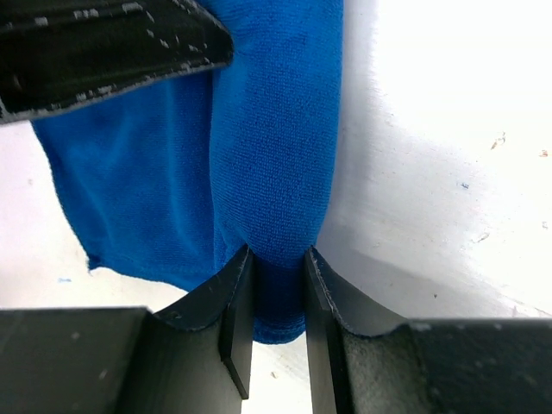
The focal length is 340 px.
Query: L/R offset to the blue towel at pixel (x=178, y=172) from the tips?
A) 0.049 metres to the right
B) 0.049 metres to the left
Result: B)
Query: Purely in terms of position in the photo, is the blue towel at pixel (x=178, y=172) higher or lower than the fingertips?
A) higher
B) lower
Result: A)
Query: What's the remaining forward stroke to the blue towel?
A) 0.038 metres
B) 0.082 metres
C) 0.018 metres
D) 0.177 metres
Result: A)
